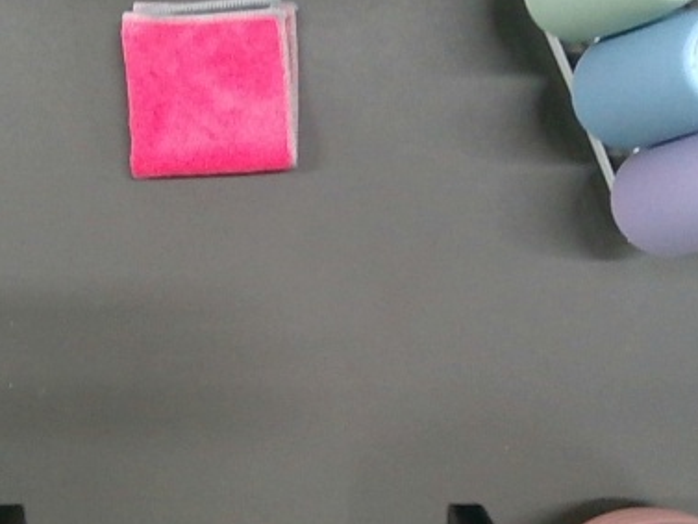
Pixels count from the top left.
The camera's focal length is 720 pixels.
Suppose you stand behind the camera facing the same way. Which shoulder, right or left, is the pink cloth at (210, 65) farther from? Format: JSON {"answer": "right"}
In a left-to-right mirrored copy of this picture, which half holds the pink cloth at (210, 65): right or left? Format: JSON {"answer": "right"}
